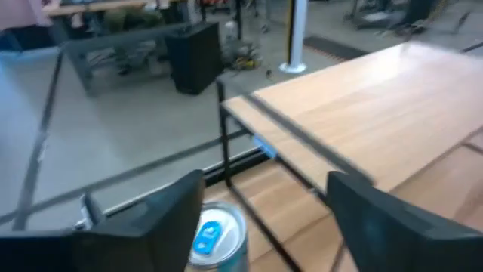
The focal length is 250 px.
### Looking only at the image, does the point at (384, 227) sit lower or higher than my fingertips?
lower

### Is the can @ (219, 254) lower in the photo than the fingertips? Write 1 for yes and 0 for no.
1

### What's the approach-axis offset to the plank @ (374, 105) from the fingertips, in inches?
7.4

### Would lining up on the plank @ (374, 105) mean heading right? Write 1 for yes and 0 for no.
1

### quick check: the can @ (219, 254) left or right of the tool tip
left

